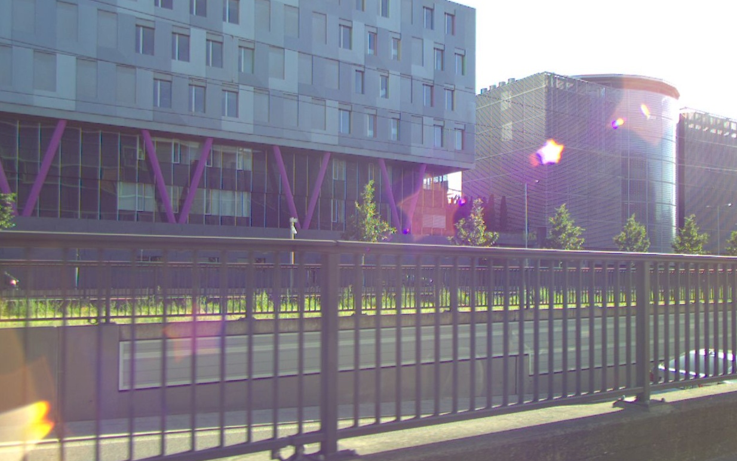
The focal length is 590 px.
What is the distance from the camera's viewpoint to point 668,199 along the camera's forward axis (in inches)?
3104

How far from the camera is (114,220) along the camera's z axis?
42.8 meters

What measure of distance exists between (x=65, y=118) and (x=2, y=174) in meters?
5.89

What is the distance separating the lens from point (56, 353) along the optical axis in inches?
351

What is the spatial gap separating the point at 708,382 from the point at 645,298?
3.87 ft

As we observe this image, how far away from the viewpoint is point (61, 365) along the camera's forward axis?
8952 mm

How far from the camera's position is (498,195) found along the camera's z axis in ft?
229

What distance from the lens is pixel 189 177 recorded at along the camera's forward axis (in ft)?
152

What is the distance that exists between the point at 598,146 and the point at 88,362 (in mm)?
74973

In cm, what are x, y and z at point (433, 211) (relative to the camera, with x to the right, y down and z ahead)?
(678, -188, 6205)

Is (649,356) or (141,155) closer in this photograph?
(649,356)

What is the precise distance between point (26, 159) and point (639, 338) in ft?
149

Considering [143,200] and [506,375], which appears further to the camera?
[143,200]

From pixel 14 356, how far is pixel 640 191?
78.3 metres

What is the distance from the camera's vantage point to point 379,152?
55.7 m

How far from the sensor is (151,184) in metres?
45.8

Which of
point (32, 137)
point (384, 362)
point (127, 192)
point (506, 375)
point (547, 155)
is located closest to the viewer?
point (384, 362)

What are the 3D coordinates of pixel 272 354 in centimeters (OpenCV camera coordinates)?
(-182, 224, 1086)

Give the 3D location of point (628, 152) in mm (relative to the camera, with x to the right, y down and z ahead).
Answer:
(32470, -9376, 75531)

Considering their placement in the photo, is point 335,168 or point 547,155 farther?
point 547,155

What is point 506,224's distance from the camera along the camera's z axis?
7134cm

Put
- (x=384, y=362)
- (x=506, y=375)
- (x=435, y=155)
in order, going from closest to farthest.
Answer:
(x=384, y=362) < (x=506, y=375) < (x=435, y=155)

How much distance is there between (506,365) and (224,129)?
38443 mm
